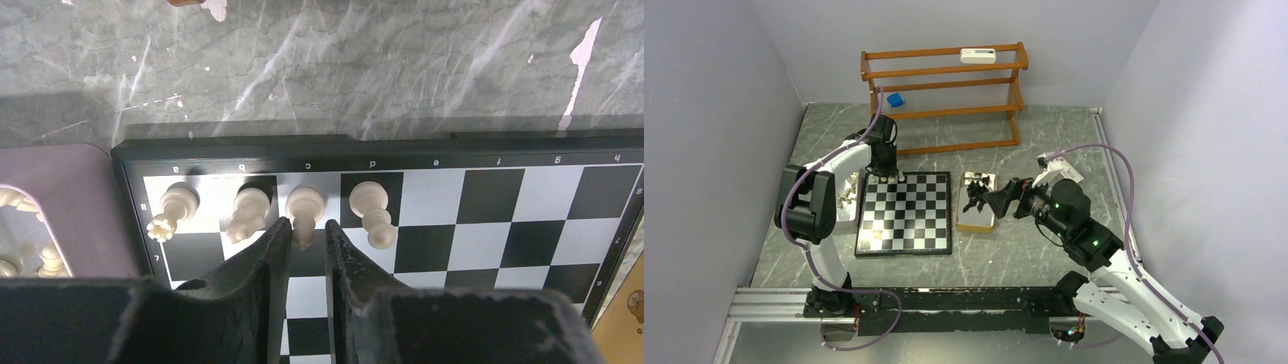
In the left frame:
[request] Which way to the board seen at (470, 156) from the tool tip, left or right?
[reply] Right.
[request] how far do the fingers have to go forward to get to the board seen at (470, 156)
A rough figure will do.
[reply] Approx. 3 centimetres.
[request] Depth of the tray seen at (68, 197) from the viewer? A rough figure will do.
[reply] Approx. 14 centimetres.
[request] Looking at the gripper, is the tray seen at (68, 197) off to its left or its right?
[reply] Left.
